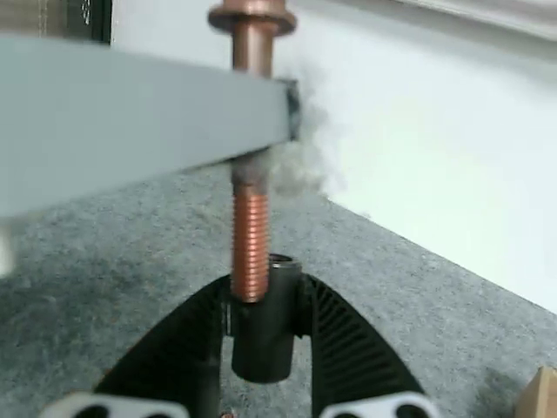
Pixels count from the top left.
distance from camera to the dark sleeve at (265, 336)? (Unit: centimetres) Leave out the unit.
10.9
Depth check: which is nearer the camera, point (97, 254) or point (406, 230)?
point (97, 254)
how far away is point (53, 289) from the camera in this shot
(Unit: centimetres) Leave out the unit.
26.8
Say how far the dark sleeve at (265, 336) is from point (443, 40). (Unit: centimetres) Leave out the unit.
38.2
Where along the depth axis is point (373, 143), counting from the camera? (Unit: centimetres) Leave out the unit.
45.5
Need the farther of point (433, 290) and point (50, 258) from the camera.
point (433, 290)
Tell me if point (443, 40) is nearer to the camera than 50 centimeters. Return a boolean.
True
